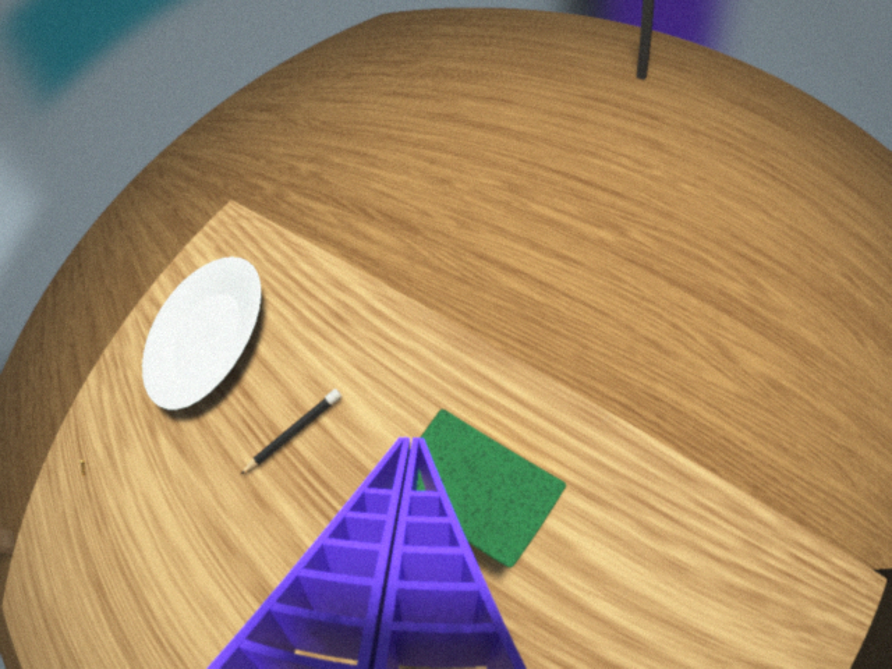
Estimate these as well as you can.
I need to line up with the pencil at x=294, y=429. How far sideways (millimetres)? Roughly is fine. Tell me briefly.
=> Something like 105 millimetres to the left.
Left/right offset of the sponge at x=489, y=488 with respect to the end effector (millimetres)? Roughly is fine. Tell me briefly.
=> Just about 34 millimetres to the right.
Lateral offset, tool tip to the plate at x=201, y=332 (millimetres)? Roughly is fine. Reply in plain English.
=> 253 millimetres to the left to line up with the plate at x=201, y=332.
how much the gripper must go left-right, up-down and front-back for touching the spot at x=223, y=251 (millimetres)? Roughly is fine. Answer in a sentence.
=> Head 274 millimetres to the left, 56 millimetres up and 311 millimetres forward.
How far should the end effector advance along its axis to be level with the sponge at x=489, y=488 (millimetres)? Roughly is fine. Tell me briefly.
=> 56 millimetres or so.
Estimate how much forward motion is left before the fingertips draw level with the plate at x=201, y=332. I need it in millimetres. Roughly is fine. Tell me briefly.
=> About 218 millimetres along the axis.
